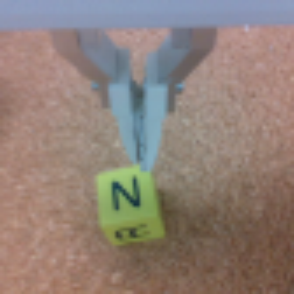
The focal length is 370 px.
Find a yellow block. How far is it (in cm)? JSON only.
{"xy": [127, 211], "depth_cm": 20.5}
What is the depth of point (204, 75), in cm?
29.3
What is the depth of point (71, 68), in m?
0.32
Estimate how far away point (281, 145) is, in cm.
24.9
